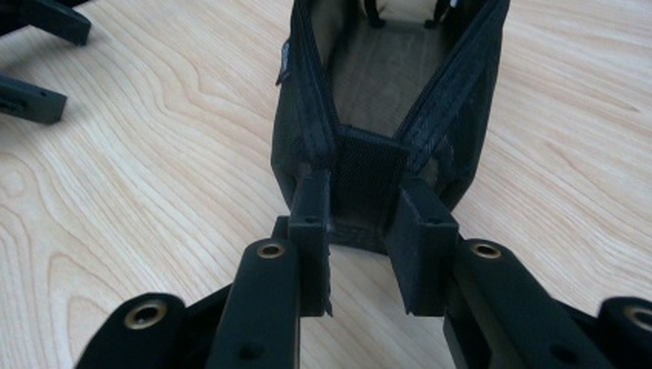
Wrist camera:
[request] Is the surface at [146, 148] less than 41 cm away from where the picture was taken?
[reply] Yes
[request] Is the open pouch located at [385, 93] less than 30 cm away from where the picture was taken?
[reply] Yes
[request] Is the surface at [517, 20] less than 40 cm away from where the picture was taken?
[reply] Yes
[request] Is the surface at [128, 262] less than 20 cm away from where the picture was taken?
[reply] Yes
[request] Is the surface at [392, 343] less than 7 cm away from where the picture was taken?
[reply] No
